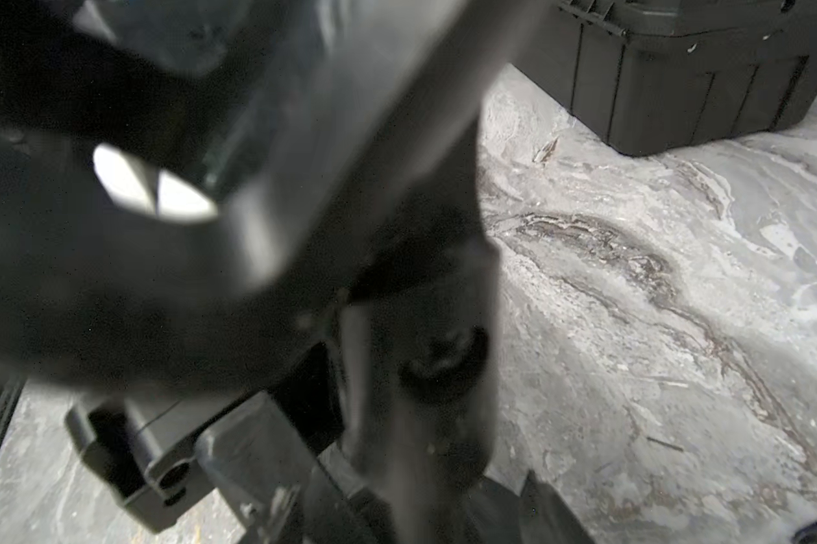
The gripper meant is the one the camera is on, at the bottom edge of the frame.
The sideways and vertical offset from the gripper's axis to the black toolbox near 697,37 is 20.6 cm right and 8.4 cm up.
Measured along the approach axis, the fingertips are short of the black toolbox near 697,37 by 29.9 cm.
